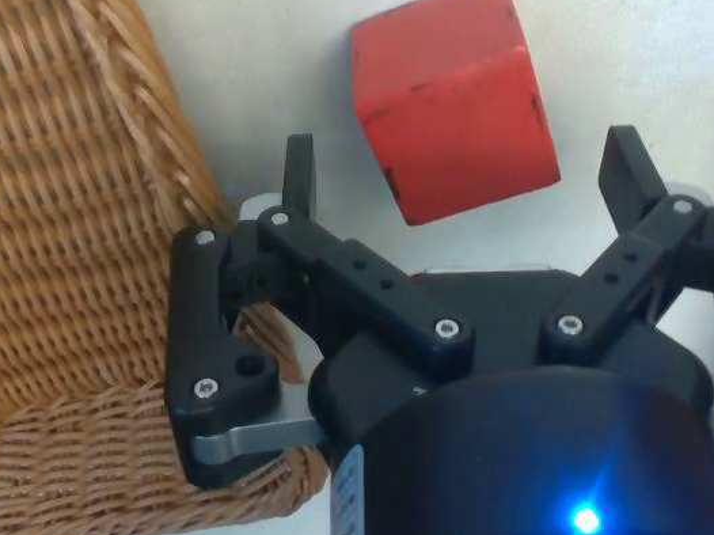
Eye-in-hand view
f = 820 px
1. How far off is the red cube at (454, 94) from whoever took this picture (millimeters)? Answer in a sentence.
From the viewpoint of this photo, the red cube at (454, 94) is 218 millimeters away.
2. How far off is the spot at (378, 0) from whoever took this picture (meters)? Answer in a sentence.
The spot at (378, 0) sits 0.250 meters from the camera.
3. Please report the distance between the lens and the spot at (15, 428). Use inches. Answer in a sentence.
The camera is separated from the spot at (15, 428) by 14.4 inches.
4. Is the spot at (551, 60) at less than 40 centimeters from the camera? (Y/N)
Y
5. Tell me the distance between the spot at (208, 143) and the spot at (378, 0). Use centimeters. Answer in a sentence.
The distance separating the spot at (208, 143) and the spot at (378, 0) is roughly 7.7 centimeters.
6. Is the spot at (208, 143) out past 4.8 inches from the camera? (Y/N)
Y
